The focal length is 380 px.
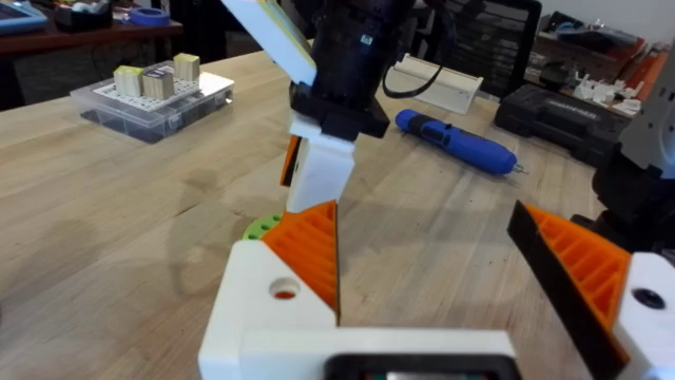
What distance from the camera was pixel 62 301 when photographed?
0.30m

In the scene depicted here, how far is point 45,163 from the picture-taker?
1.426ft

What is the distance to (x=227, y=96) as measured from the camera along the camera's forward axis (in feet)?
2.10

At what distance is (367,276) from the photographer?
381mm

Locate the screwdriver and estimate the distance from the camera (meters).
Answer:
(456, 140), 0.607 meters

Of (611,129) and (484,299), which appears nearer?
(484,299)

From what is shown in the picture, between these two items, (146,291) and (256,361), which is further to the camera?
(146,291)

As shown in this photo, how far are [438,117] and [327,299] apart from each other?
701 millimetres

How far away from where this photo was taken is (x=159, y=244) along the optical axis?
14.45 inches

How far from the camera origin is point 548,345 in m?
0.35

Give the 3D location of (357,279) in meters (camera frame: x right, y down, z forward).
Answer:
(0.022, 0.083, 0.374)

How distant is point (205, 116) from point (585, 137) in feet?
2.19

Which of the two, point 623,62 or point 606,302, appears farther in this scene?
point 623,62

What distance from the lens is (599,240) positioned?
0.13 m

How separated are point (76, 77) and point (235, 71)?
6.623 feet

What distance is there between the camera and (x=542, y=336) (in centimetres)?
35.5

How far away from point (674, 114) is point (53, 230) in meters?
0.55

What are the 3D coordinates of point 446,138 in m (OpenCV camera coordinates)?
(0.180, -0.088, 0.615)
